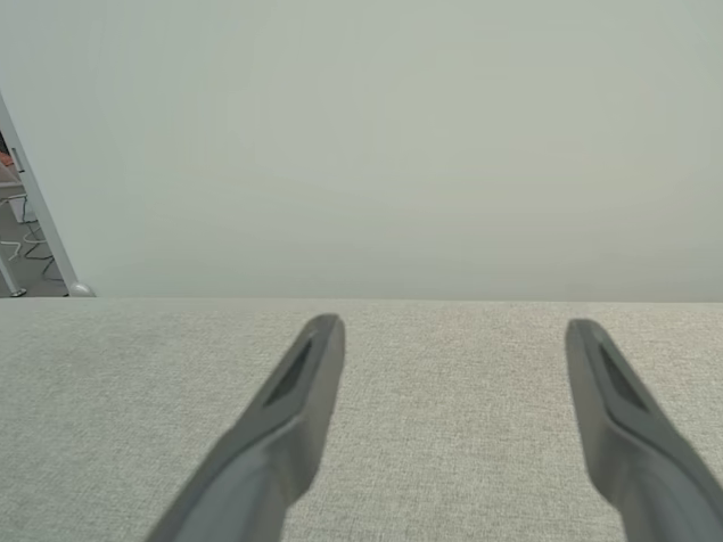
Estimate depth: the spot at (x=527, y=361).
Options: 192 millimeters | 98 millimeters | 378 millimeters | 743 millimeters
378 millimeters

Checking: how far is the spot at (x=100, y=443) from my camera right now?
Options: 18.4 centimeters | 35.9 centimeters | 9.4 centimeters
35.9 centimeters

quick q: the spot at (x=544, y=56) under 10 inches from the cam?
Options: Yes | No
No

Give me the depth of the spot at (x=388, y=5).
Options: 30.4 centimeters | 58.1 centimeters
58.1 centimeters

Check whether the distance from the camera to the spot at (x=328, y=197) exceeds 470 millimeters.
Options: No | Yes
Yes

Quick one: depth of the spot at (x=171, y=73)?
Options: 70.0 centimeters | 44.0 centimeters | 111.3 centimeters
70.0 centimeters

